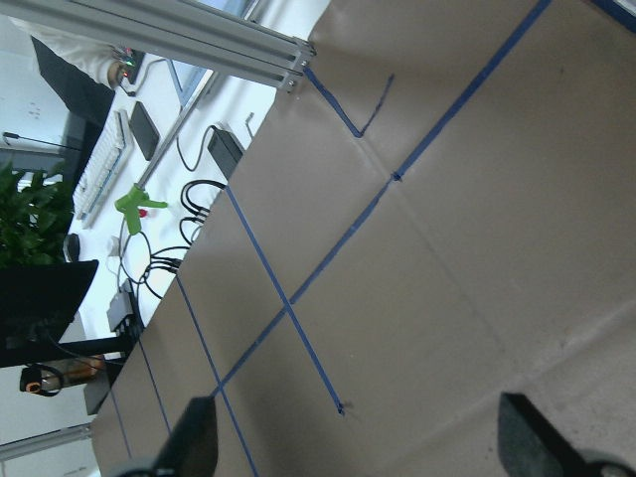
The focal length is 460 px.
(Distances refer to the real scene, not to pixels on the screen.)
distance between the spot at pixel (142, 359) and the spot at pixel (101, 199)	22 in
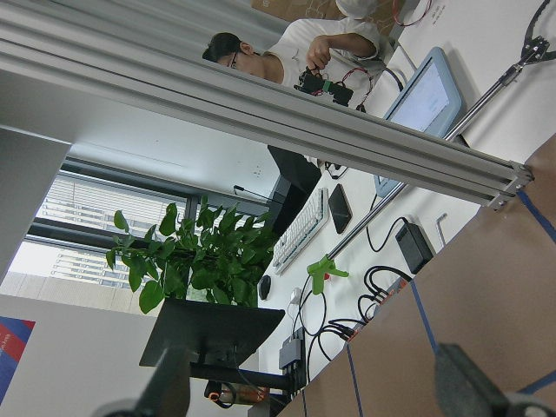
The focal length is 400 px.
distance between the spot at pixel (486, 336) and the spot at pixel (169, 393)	21 in
